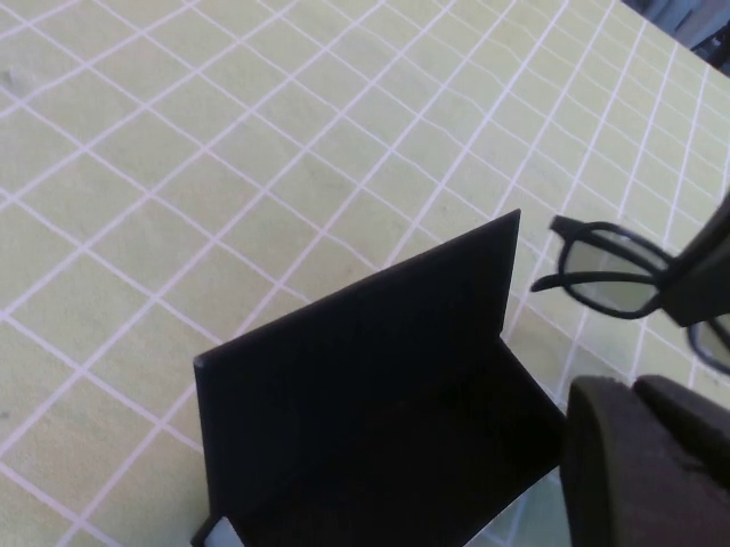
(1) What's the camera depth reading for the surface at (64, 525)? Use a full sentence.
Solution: The depth at the surface at (64, 525) is 0.251 metres.
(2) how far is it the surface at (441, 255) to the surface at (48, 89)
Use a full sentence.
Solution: Going straight from the surface at (441, 255) to the surface at (48, 89) covers 0.235 metres.
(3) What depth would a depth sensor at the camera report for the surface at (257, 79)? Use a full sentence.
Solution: The depth at the surface at (257, 79) is 0.427 metres.
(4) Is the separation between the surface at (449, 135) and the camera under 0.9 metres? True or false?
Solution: true
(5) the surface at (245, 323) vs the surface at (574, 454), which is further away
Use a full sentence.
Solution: Of the surface at (245, 323) and the surface at (574, 454), the one farther from the camera is the surface at (245, 323).
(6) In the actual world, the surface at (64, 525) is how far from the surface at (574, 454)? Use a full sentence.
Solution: The actual distance between the surface at (64, 525) and the surface at (574, 454) is close to 0.209 metres.
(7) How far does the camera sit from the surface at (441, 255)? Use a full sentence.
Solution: In this image, the depth of the surface at (441, 255) is roughly 0.270 metres.
